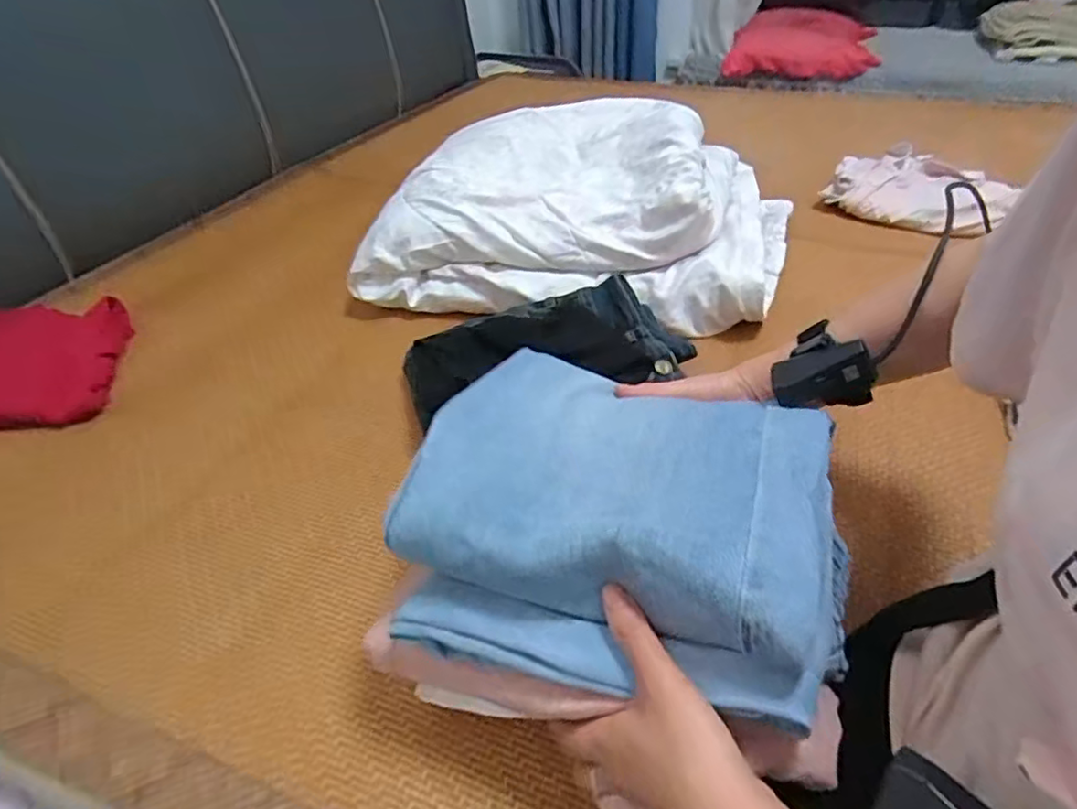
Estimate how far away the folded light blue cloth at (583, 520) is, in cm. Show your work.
Opposite edges: (394, 493), (848, 590)
Actual size ≈ 29.4 cm
Apparent size = sqrt((848 - 394)^2 + (590 - 493)^2) = 464 px
Focal length ≈ 610 px
Distance = focal length * actual size / apparent size = 610 * 29.4 / 464 = 38.7 cm
